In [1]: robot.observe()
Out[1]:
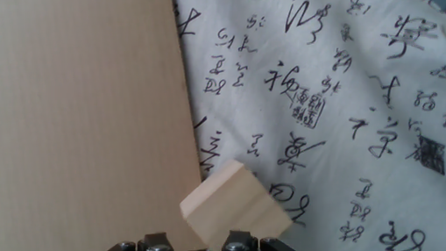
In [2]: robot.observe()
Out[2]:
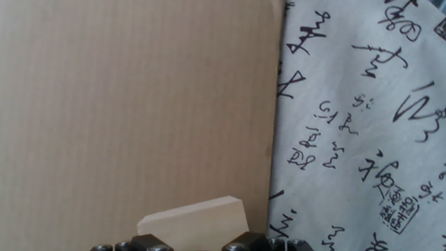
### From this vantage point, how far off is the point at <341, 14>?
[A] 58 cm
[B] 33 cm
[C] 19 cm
B

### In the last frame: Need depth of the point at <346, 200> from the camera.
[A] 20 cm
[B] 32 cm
B

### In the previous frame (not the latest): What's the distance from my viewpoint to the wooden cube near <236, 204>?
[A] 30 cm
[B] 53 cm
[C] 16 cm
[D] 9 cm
A

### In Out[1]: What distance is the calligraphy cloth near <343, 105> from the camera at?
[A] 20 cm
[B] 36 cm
B

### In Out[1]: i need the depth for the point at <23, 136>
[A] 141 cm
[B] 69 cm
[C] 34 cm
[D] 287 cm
C

